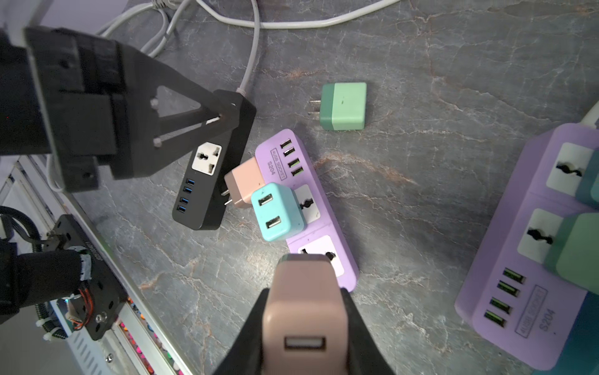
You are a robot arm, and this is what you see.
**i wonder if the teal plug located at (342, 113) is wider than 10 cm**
No.

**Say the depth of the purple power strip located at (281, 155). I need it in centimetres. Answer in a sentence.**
The distance between the lens and the purple power strip located at (281, 155) is 22 cm.

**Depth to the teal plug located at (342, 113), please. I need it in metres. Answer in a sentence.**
In this image, the depth of the teal plug located at (342, 113) is roughly 0.21 m.

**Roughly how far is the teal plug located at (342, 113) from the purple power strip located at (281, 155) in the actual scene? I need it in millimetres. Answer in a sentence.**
The distance from the teal plug located at (342, 113) to the purple power strip located at (281, 155) is 73 mm.

